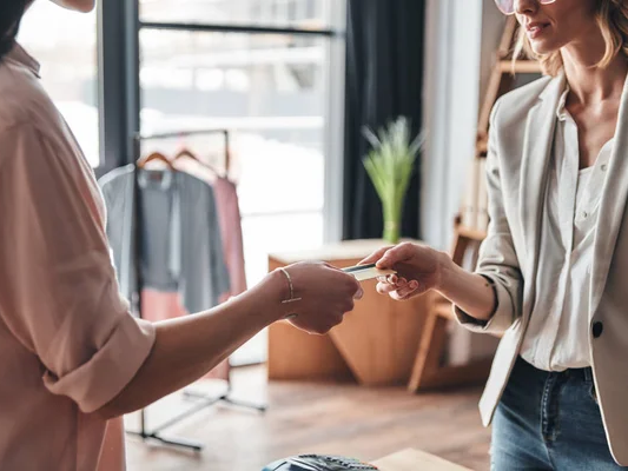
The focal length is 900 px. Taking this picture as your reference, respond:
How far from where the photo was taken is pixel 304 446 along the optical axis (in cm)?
347

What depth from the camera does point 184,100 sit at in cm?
432

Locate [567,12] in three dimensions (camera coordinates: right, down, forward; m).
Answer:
(0.44, -0.39, 1.58)

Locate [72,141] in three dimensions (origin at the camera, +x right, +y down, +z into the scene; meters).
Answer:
(-0.27, -0.10, 1.01)

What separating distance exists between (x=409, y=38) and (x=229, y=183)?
148 cm

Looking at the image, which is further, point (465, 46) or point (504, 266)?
point (465, 46)

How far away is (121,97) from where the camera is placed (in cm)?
412

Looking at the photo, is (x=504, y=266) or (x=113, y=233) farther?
(x=113, y=233)

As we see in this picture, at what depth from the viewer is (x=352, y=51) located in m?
4.49

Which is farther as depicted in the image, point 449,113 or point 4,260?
point 449,113

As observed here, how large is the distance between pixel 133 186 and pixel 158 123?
0.93 meters

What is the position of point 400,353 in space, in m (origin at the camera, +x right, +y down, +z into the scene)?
(0.41, 0.57, 4.34)

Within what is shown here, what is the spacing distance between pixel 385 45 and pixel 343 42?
223 millimetres

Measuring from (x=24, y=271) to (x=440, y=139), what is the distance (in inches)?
148

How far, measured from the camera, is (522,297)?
5.56ft

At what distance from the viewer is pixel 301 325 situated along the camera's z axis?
1222 mm

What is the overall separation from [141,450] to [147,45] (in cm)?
184

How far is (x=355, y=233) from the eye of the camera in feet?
15.3

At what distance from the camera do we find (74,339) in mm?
973

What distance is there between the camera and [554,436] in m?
1.59

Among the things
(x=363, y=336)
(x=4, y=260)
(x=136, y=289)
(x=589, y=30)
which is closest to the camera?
(x=4, y=260)

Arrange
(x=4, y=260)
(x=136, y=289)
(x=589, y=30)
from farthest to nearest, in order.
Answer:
(x=136, y=289) > (x=589, y=30) > (x=4, y=260)

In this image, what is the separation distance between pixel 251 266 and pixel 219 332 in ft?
11.6
